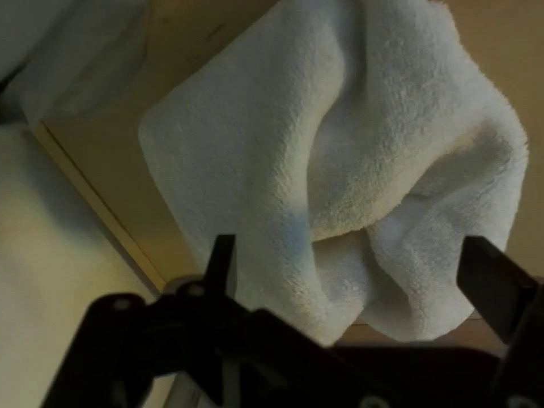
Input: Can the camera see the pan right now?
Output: no
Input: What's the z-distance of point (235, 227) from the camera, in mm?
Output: 232 mm
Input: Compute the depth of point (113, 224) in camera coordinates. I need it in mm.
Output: 404 mm
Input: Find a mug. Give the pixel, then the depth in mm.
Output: The camera can't see the mug from here.
